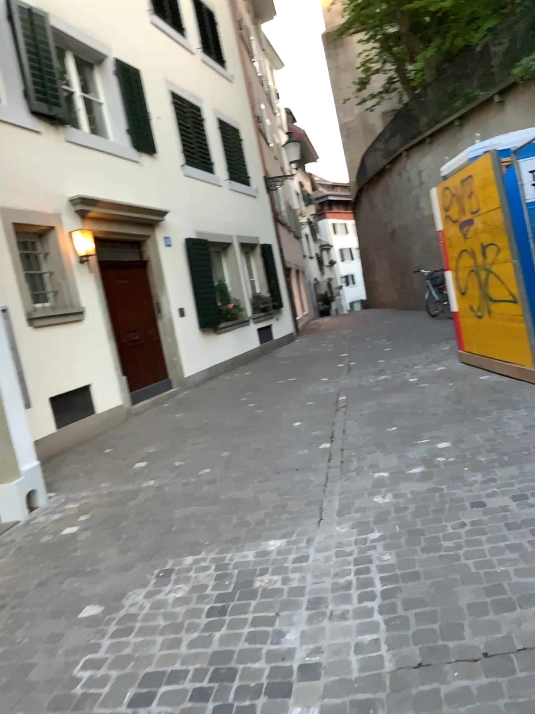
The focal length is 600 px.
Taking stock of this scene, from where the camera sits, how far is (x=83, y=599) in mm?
2973

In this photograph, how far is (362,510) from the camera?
3.42 m

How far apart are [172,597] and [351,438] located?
2.48 m

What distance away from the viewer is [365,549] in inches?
115

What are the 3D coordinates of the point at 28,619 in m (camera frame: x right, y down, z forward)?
(-1.15, 1.30, 2.88)

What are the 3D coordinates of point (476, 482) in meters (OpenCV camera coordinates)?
(1.20, 0.76, 3.41)

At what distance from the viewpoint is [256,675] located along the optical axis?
2160mm

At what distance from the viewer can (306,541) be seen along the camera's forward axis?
10.4 ft

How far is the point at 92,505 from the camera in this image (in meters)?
4.40

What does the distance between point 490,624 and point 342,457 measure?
94.4 inches

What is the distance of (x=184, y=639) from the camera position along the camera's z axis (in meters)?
2.47

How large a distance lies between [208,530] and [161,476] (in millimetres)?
1335

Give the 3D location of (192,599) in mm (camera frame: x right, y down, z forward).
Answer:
(-344, 1166, 2779)

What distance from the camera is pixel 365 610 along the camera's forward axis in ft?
7.91

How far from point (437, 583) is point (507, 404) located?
2802 mm

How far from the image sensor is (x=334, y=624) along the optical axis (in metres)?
2.36
